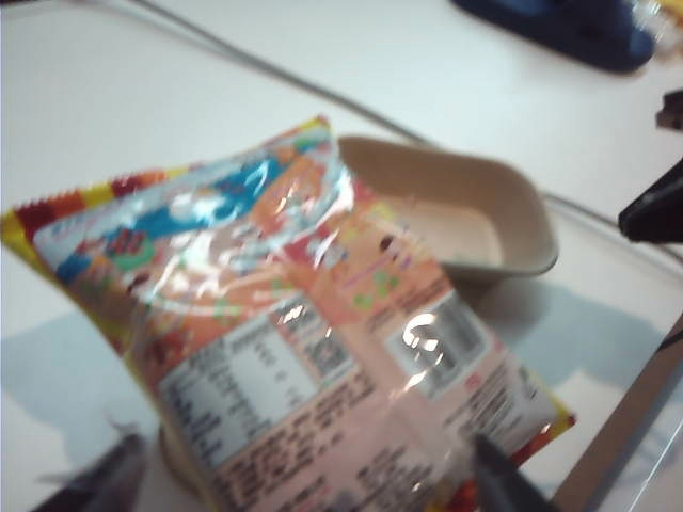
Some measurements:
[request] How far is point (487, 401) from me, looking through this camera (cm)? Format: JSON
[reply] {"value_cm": 16.5}
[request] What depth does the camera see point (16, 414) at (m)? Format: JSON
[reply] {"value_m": 0.256}
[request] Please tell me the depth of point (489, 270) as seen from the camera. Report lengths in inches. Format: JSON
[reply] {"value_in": 13.1}
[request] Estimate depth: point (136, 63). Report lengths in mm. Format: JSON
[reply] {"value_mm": 414}
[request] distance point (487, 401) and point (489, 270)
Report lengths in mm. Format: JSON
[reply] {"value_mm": 180}
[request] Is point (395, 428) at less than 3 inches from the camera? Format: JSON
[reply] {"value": false}
